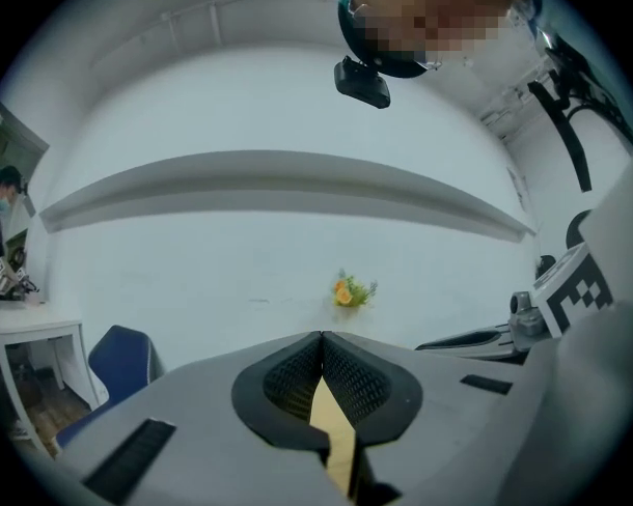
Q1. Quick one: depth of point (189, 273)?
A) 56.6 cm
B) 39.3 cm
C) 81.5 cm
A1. A) 56.6 cm

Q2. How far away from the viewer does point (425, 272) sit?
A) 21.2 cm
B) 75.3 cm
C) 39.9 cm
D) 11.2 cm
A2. B) 75.3 cm

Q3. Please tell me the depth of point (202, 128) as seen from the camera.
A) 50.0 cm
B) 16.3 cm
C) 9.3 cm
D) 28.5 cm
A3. A) 50.0 cm

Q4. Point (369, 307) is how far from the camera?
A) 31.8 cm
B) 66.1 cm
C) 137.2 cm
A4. B) 66.1 cm

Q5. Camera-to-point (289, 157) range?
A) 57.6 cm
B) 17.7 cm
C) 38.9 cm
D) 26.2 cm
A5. A) 57.6 cm

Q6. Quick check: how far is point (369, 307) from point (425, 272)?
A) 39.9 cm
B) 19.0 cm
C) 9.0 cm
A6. A) 39.9 cm

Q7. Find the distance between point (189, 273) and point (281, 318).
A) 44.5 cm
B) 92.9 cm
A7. A) 44.5 cm

